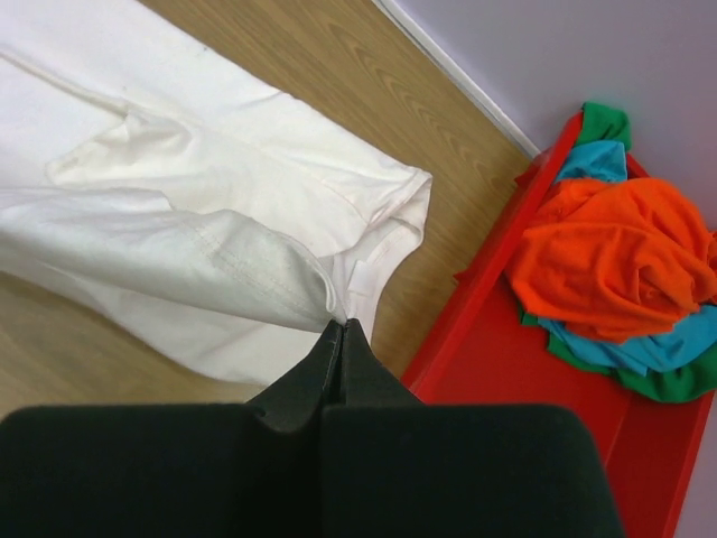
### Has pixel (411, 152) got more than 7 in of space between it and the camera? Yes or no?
Yes.

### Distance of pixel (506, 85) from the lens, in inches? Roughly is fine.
20 in.

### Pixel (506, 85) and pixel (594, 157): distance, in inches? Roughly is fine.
5 in.

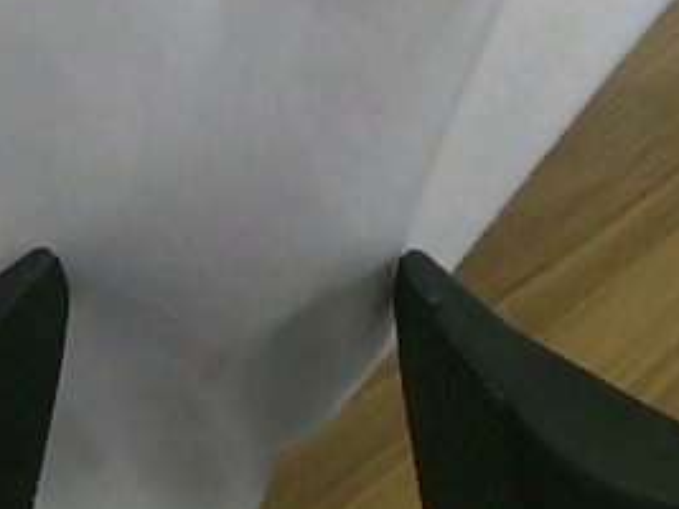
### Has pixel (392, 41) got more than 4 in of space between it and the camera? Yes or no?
Yes.

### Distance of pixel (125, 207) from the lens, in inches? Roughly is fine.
6 in.

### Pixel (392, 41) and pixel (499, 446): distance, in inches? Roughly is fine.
3 in.

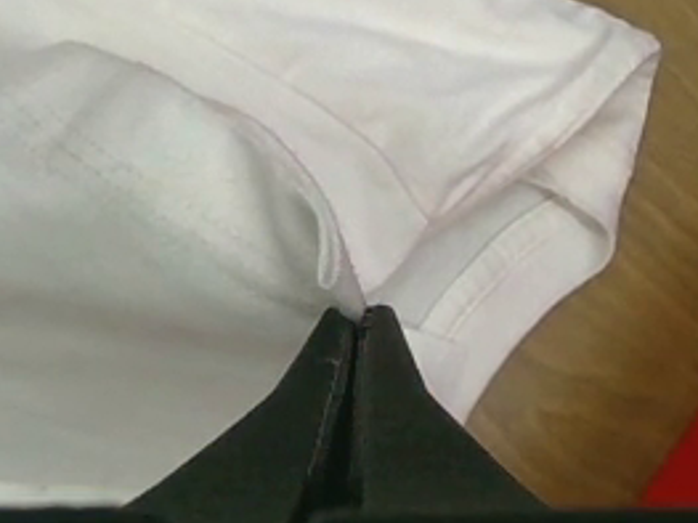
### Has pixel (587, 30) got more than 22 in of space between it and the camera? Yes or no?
No.

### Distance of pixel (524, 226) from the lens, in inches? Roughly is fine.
12 in.

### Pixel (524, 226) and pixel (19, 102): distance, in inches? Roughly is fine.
7 in.

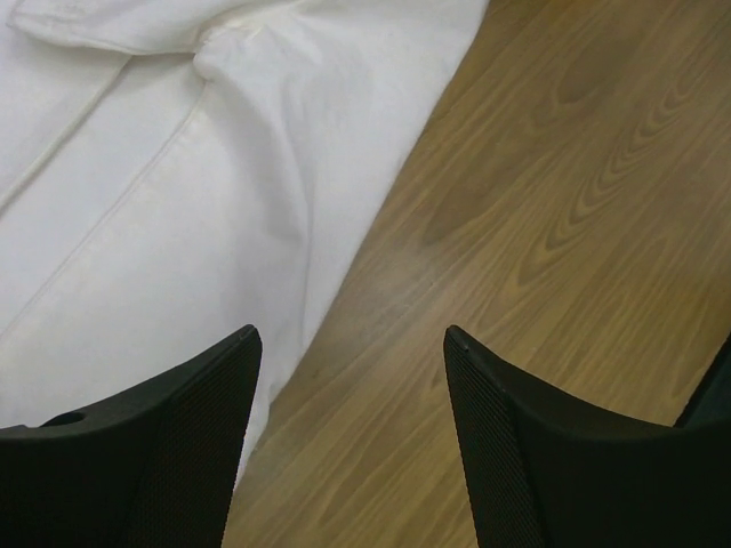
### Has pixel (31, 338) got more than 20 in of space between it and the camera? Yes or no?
No.

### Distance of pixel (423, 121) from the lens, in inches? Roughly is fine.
10 in.

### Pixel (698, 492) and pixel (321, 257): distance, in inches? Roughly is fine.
8 in.

